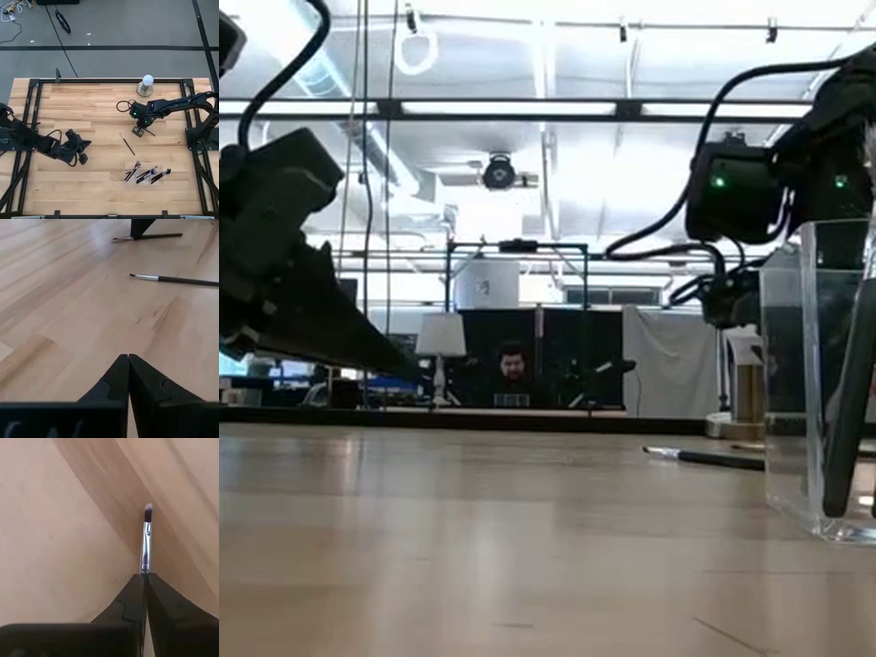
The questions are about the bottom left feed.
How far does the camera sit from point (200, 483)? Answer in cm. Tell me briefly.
Close to 9.9 cm.
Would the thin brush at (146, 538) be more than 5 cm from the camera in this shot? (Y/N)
Y.
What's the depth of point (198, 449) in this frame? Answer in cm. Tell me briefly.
Depth: 9.7 cm.
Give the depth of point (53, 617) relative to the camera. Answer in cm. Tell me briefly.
12.2 cm from the camera.
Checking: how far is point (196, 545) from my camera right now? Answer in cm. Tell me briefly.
10.4 cm, roughly.
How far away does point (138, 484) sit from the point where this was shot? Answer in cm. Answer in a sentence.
It's roughly 10.4 cm from the lens.
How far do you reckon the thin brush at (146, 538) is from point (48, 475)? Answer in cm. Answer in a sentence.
It's about 6.3 cm.
